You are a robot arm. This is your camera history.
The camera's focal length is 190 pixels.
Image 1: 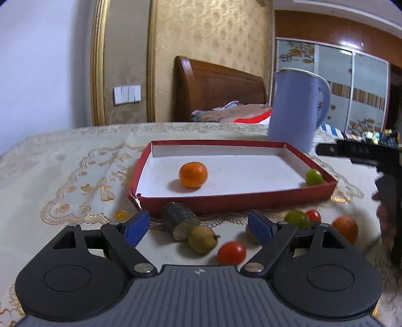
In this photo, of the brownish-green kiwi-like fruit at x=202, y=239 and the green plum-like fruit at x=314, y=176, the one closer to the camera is the brownish-green kiwi-like fruit.
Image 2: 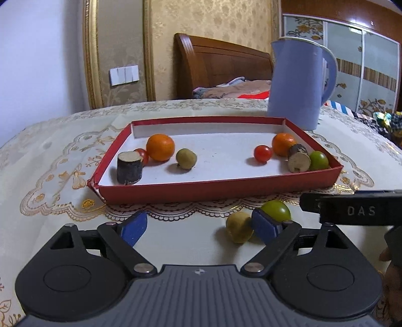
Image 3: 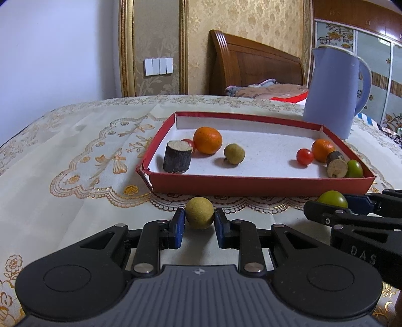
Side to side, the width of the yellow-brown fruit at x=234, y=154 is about 2.8 centimeters.
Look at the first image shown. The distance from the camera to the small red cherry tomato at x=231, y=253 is 16.1 centimeters.
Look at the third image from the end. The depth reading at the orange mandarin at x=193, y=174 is 27.7 centimeters.
